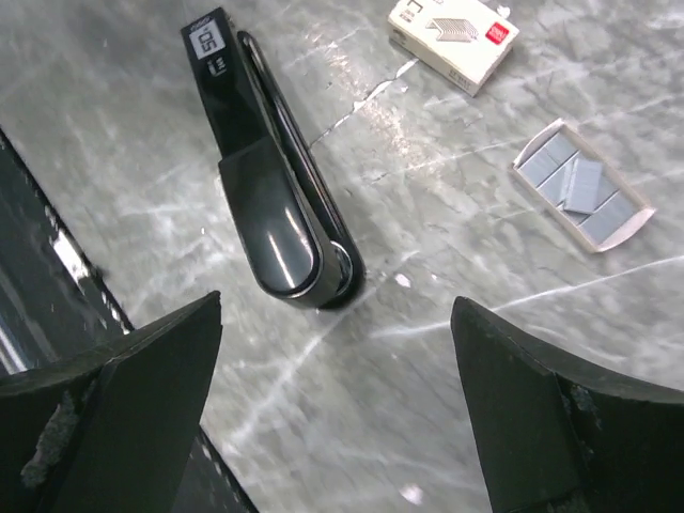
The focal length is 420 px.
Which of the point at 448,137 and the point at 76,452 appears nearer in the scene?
the point at 76,452

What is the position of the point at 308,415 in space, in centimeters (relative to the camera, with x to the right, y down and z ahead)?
(-2.1, 8.3, 21.6)

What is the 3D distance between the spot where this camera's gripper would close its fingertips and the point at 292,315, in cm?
7.5

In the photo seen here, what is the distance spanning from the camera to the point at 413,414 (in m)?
0.209

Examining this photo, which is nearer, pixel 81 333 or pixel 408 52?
pixel 408 52

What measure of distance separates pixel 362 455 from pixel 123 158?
0.207 metres

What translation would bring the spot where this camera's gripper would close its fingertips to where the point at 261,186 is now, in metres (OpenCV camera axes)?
(-0.028, -0.044, 0.008)

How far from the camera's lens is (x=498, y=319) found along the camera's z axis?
12.1cm

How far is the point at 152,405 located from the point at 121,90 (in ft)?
0.676

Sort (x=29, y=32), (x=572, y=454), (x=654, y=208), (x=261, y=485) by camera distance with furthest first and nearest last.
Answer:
(x=29, y=32) > (x=261, y=485) > (x=654, y=208) > (x=572, y=454)

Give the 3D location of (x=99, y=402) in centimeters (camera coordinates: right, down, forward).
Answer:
(-4.7, 2.8, 7.8)

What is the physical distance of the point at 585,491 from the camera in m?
0.068

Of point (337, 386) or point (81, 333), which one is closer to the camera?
point (337, 386)

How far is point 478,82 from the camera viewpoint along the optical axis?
19.3 cm

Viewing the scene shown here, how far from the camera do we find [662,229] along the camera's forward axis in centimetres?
19.5

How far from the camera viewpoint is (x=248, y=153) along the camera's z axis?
0.163 meters

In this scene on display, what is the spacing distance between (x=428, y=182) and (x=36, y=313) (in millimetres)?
231

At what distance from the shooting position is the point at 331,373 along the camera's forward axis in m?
0.215

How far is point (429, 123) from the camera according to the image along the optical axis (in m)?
0.211

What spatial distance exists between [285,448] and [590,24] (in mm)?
260

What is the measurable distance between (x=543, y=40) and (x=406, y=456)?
21.7 centimetres

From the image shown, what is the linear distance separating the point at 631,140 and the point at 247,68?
0.181m

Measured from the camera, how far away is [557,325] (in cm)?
20.0

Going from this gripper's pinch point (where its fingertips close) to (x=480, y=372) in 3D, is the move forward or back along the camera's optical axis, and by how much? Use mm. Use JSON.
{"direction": "back", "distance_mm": 34}

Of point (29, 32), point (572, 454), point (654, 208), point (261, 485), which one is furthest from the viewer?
point (29, 32)

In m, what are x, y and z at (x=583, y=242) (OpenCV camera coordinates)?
(0.109, -0.006, 0.195)

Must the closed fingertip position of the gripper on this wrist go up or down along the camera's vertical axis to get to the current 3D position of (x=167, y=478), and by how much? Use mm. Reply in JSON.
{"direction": "down", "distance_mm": 39}
